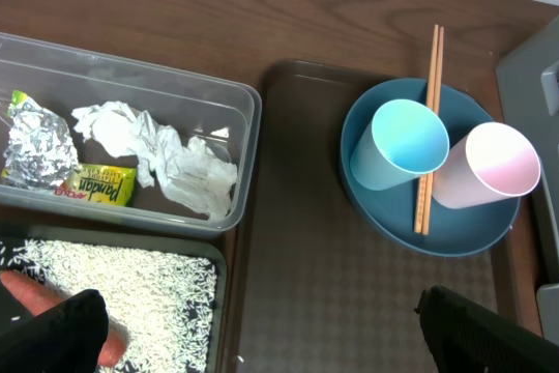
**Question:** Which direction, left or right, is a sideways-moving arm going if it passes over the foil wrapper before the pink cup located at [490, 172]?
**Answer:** Right.

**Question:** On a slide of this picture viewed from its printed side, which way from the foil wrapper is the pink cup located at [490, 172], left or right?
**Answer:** Right.

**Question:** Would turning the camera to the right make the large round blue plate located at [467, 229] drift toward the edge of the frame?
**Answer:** No.

